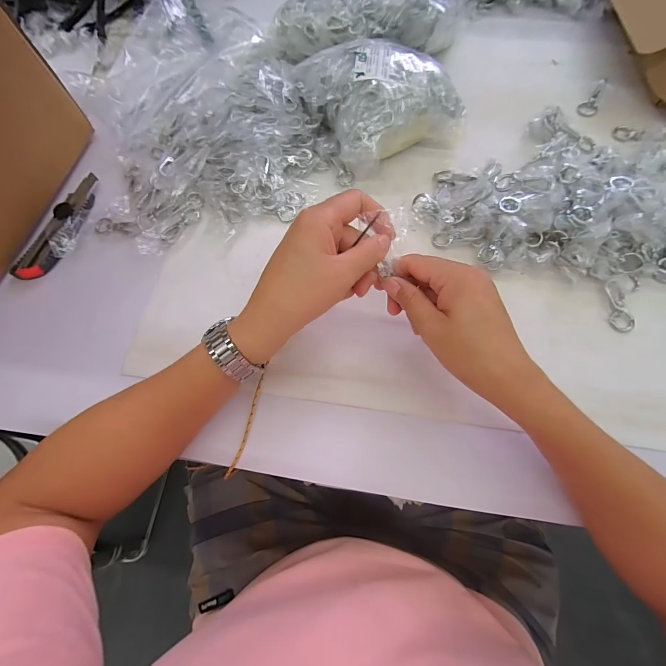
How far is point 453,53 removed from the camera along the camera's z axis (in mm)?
498

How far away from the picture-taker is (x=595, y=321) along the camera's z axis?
0.36 meters

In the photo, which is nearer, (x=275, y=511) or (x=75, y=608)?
(x=75, y=608)

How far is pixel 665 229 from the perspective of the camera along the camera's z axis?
351mm

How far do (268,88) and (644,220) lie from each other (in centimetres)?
45.9

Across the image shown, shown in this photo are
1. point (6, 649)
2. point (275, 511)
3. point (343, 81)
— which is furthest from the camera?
point (275, 511)

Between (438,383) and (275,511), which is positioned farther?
(275,511)

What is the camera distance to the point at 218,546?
41.8cm

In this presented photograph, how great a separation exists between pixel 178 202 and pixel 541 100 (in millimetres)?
519

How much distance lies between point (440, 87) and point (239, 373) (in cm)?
40.5

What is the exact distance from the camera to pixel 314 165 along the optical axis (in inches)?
16.93

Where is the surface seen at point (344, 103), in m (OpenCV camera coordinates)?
(0.013, -0.275, 0.396)

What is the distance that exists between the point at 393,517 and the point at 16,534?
16.33 inches

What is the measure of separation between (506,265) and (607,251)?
0.10m

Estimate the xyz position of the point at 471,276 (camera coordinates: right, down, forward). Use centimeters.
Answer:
(10.6, -4.3, 25.4)

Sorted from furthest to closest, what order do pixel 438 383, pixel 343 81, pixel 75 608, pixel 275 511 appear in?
pixel 275 511 > pixel 343 81 > pixel 438 383 > pixel 75 608

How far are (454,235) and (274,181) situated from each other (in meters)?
0.23

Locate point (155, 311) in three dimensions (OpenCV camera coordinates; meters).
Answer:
(-0.202, -0.024, 0.376)

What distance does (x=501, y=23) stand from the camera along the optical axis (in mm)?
515

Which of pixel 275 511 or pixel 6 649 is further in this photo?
pixel 275 511

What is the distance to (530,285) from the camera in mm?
371

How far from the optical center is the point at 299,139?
42.9 cm

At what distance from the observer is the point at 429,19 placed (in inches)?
15.50
